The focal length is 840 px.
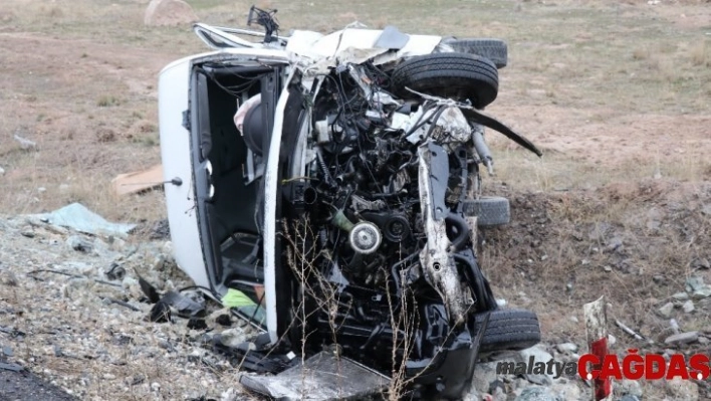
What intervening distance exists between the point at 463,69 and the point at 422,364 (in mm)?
2247

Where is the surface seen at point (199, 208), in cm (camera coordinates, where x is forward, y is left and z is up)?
(575, 107, -5)

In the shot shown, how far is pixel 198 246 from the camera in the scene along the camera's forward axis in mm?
5820

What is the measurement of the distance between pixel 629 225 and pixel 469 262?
122 inches

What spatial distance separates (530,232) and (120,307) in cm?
356

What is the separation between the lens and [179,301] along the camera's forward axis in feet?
18.8

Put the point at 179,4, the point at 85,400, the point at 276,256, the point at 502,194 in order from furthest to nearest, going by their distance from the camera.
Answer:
the point at 179,4, the point at 502,194, the point at 276,256, the point at 85,400

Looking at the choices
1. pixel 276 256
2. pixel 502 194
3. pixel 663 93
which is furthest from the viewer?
pixel 663 93

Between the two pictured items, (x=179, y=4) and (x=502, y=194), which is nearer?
(x=502, y=194)

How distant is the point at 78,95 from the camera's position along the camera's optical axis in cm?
1628

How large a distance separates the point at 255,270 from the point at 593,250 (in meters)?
2.89

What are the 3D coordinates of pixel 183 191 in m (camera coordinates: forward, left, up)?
(5.91, 1.21, 0.06)

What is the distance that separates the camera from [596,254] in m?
7.02

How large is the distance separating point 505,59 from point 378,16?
1999 cm

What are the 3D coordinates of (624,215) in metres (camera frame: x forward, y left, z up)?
(7.34, -2.34, -0.13)

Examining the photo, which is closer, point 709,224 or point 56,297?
point 56,297

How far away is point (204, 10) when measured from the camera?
92.9ft

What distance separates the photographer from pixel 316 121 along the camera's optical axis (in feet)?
17.8

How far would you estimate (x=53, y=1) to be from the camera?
2994 cm

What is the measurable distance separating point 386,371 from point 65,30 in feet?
71.5

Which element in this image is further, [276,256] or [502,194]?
[502,194]

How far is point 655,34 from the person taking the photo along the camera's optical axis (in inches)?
845

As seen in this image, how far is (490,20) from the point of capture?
2442 cm
